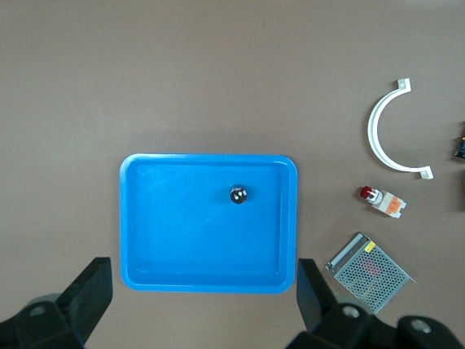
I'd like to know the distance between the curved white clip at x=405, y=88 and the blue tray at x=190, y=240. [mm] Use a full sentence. Between the curved white clip at x=405, y=88 and the blue tray at x=190, y=240, the distance is 507mm.
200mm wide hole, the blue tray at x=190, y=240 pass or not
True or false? false
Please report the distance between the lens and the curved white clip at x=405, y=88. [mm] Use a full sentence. Looking through the camera, the curved white clip at x=405, y=88 is about 594mm away.
